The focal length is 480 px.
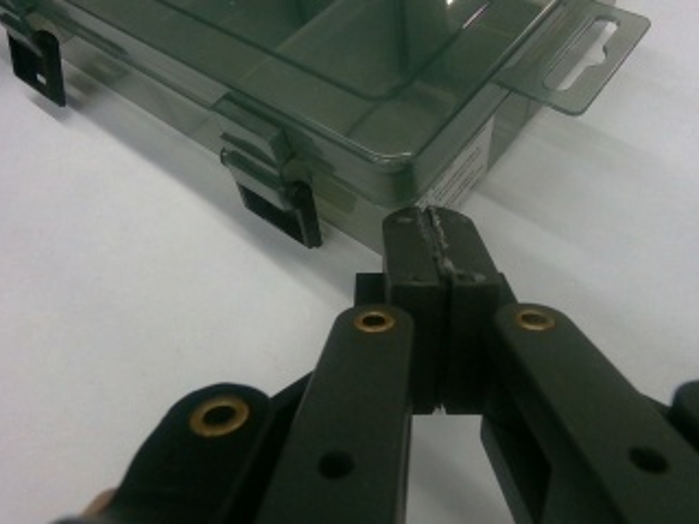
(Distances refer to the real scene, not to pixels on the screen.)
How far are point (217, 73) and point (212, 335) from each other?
0.07 m

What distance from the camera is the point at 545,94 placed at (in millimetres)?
110

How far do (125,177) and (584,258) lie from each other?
0.15m

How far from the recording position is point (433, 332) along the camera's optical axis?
7.9cm

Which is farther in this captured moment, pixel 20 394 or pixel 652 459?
pixel 20 394

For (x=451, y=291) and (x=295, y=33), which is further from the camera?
(x=295, y=33)

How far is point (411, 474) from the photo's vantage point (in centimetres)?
10.5

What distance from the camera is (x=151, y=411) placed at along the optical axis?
4.82 inches

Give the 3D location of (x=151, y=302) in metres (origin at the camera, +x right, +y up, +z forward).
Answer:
(-0.055, -0.011, 0.138)

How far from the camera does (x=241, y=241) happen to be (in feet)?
0.47

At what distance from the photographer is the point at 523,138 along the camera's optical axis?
150 mm

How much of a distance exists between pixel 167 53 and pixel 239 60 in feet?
0.06

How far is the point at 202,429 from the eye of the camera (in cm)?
5.7

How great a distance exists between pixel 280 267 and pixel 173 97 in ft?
0.20

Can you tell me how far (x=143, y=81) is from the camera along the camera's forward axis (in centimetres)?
15.4

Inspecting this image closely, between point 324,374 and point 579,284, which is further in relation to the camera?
point 579,284

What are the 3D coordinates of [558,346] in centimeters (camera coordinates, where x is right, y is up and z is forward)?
(3.0, -1.2, 6.5)

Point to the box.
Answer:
(363, 77)
